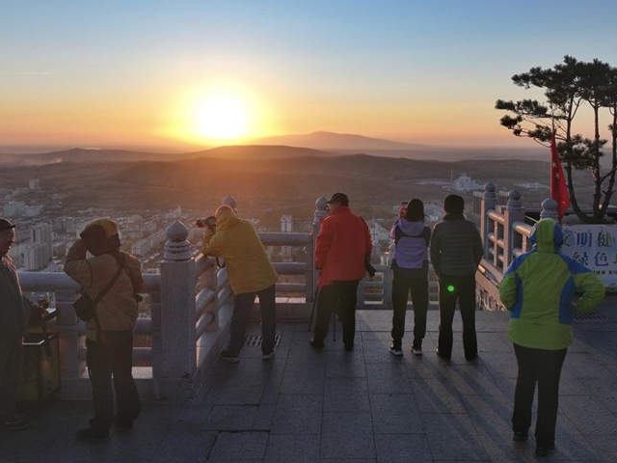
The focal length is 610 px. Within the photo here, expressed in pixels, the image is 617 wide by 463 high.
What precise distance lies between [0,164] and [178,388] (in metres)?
39.4

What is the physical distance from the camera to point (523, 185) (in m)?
42.4

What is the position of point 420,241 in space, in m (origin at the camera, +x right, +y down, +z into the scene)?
(1.43, 0.13, 7.69)

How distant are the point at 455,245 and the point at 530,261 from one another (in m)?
2.35

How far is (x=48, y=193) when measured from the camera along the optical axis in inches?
1104

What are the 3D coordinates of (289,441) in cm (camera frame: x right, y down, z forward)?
(-17, 191, 552)

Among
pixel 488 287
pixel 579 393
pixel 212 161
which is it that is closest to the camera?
pixel 579 393

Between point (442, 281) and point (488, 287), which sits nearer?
point (442, 281)

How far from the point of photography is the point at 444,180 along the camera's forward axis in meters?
49.5

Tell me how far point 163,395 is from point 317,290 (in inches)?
117

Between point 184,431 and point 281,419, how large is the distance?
93cm

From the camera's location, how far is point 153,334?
6534 mm

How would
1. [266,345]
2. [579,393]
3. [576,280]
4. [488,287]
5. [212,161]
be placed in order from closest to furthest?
[576,280] < [579,393] < [266,345] < [488,287] < [212,161]

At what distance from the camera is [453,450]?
5.28 metres

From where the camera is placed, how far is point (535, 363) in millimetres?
5150

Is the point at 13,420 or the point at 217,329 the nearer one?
the point at 13,420

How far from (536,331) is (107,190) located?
31.3 m

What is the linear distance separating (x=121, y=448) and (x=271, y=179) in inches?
1496

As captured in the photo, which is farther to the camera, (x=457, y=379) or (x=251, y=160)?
(x=251, y=160)

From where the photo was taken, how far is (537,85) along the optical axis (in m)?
18.8

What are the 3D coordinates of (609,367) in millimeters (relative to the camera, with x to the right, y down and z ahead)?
(3737, 1680, 7424)

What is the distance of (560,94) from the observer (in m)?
18.4

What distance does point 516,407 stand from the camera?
5421 millimetres
